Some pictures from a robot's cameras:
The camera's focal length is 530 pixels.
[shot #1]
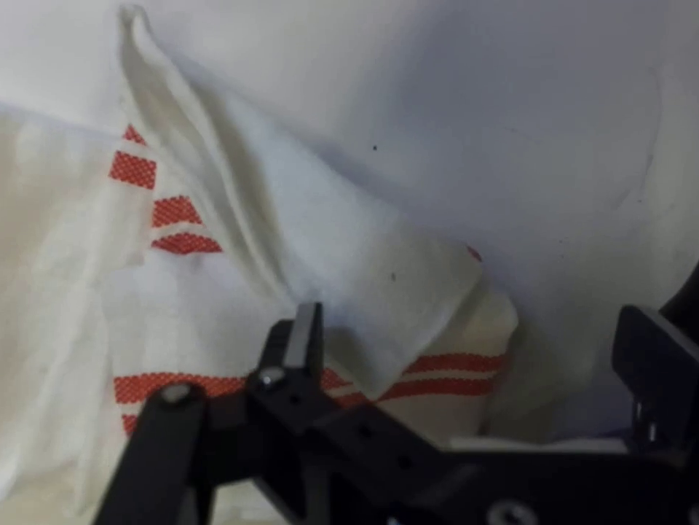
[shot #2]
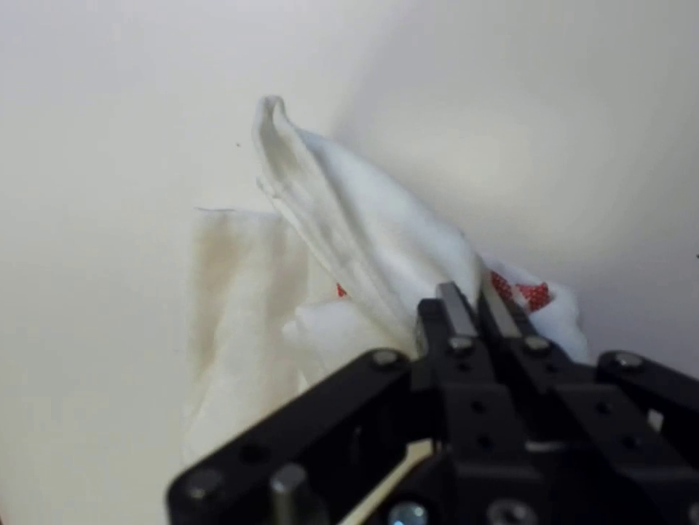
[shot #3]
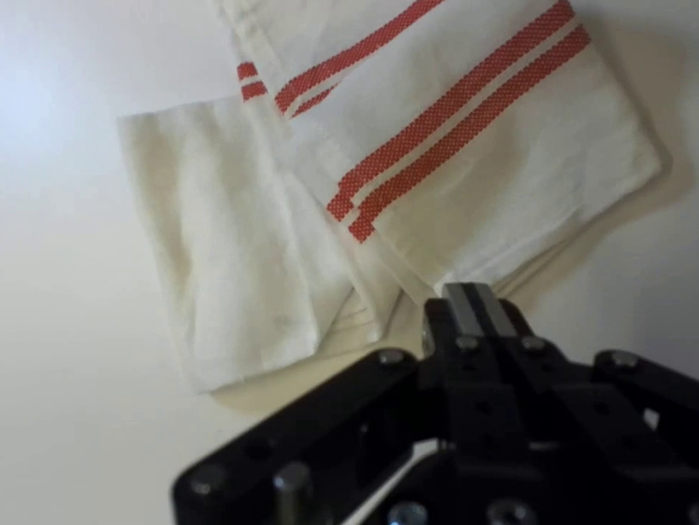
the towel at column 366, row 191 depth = 244 mm
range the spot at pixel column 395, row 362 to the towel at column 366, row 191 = 138 mm
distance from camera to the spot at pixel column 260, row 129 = 293 mm
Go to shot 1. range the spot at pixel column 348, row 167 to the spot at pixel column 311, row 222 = 39 mm
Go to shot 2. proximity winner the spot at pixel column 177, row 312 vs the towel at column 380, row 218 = the towel at column 380, row 218
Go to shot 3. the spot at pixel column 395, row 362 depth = 118 mm
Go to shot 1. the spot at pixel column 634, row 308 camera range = 150 mm
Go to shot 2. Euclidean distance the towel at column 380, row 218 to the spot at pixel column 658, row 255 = 138 mm
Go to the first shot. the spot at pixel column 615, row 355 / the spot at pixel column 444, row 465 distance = 102 mm
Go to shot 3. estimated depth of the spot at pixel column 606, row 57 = 260 mm
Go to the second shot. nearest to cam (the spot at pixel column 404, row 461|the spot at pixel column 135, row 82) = the spot at pixel column 404, row 461
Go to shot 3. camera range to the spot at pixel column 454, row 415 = 96 mm
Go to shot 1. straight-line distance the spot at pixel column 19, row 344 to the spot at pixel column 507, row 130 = 200 mm
